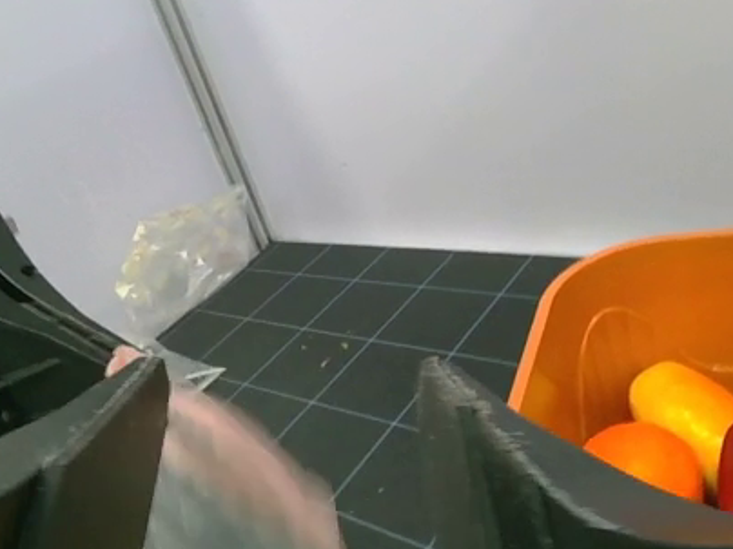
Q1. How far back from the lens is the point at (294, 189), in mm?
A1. 1060 millimeters

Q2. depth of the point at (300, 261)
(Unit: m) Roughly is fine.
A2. 1.02 meters

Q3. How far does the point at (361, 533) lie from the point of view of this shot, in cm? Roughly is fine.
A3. 56 centimeters

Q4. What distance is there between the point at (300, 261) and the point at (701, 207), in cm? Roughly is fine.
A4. 52 centimeters

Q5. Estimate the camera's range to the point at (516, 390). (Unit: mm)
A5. 399 millimeters

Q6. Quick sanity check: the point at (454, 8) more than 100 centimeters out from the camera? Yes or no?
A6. no

